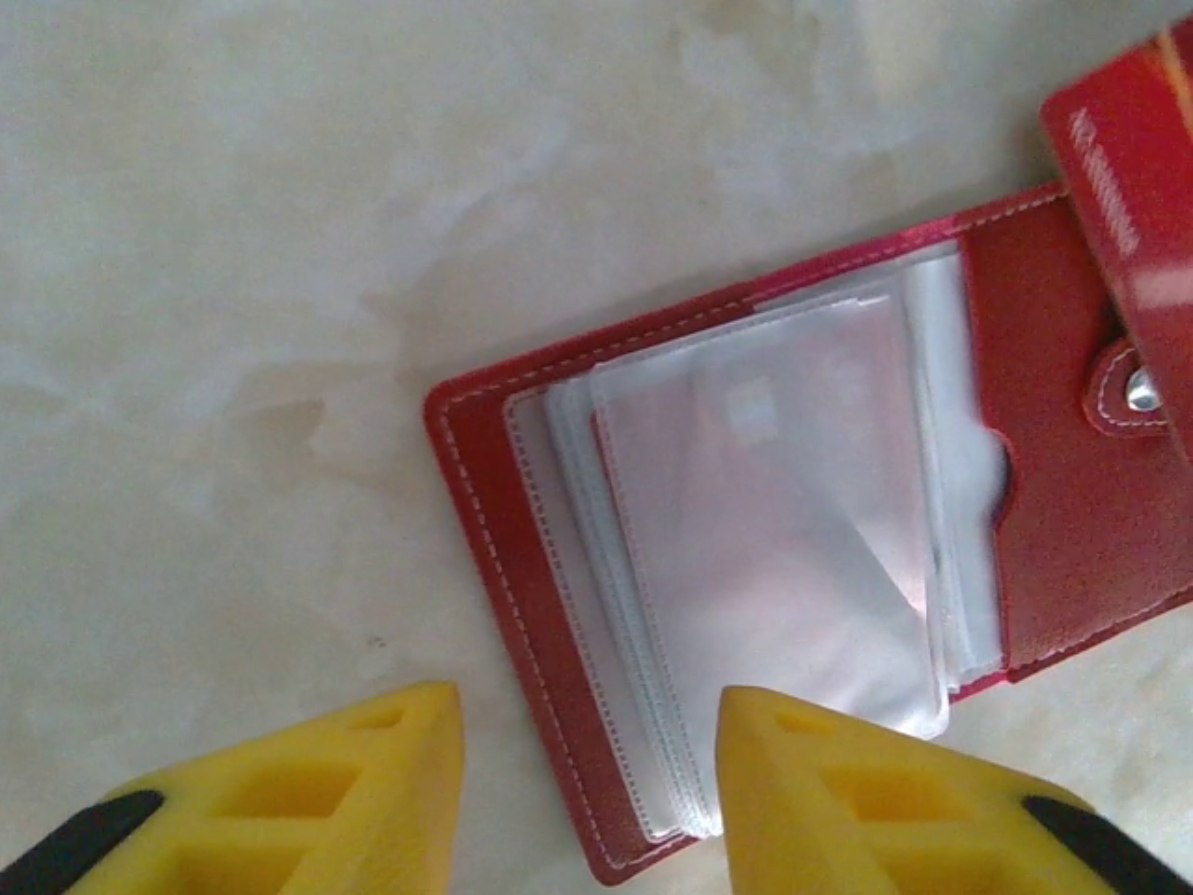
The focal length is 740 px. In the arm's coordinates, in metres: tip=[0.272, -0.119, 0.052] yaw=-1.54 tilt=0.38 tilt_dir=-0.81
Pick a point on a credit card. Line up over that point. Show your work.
Credit card: pixel (1138, 168)
Where the gripper would land: (531, 610)
Error right in the image: about 0.101 m
Error up in the image: about 0.076 m
Image right, in the arm's axes = (cos(yaw), sin(yaw)) = (cos(-1.54), sin(-1.54)) = (0.031, -1.000)
Image up, in the arm's axes = (-sin(yaw), cos(yaw)) = (1.000, 0.031)
Move = error right * image right + error up * image up = 0.101 * (0.031, -1.000) + 0.076 * (1.000, 0.031) = (0.079, -0.099) m
Goal = tip + move = (0.272, -0.119) + (0.079, -0.099) = (0.351, -0.218) m
Distance to move = sqrt(0.079^2 + (-0.099)^2) = 0.127 m
Lined up to begin with (within 0.02 m)? 0.127 >= 0.02, so no
